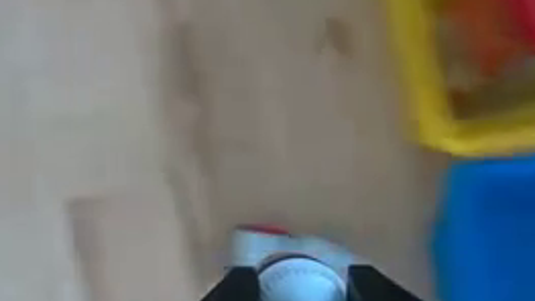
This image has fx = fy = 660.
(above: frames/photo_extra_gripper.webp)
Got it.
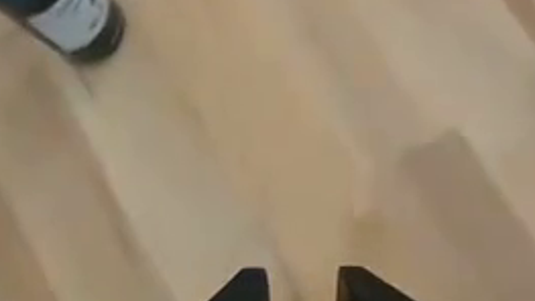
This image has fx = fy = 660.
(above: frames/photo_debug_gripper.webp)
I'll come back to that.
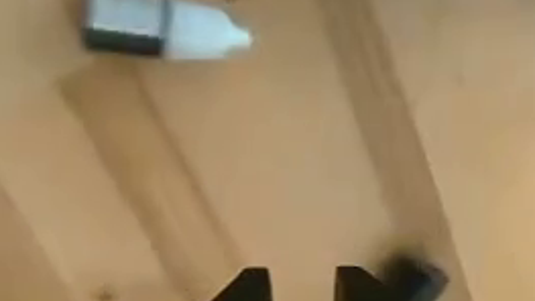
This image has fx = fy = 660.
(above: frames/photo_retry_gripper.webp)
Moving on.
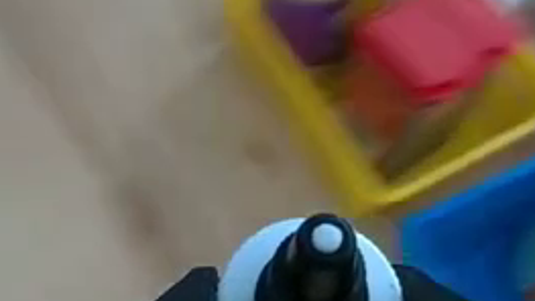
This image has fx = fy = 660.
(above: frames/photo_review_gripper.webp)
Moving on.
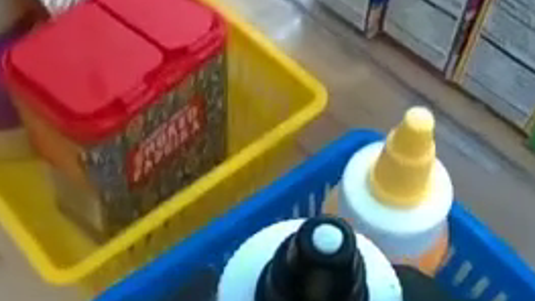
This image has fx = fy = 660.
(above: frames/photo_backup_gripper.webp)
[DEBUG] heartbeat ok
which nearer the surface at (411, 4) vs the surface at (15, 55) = surface at (15, 55)
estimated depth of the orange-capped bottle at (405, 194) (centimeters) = 15.3
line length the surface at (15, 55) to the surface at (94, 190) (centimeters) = 4.8
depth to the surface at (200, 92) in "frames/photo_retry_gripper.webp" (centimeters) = 21.1
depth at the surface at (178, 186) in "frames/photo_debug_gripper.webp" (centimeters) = 27.6
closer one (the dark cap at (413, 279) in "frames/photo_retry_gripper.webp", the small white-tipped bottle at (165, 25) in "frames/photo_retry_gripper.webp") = small white-tipped bottle
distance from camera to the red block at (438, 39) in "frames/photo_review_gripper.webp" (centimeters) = 27.3
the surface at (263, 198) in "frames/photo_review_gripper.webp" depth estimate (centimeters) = 32.1
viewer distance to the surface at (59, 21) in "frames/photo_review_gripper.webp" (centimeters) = 35.7
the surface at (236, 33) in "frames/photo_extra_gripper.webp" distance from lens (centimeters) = 28.3
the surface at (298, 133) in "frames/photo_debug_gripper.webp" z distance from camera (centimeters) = 27.2
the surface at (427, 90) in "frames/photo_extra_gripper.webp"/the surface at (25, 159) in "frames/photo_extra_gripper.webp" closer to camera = surface at (427, 90) in "frames/photo_extra_gripper.webp"
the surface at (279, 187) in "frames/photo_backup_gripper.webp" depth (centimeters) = 20.8
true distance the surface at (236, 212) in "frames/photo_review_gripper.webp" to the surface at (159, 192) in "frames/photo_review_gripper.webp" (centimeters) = 3.8
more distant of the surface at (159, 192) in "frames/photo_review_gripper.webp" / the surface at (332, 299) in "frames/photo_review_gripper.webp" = surface at (159, 192) in "frames/photo_review_gripper.webp"
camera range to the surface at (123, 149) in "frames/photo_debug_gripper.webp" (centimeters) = 28.2
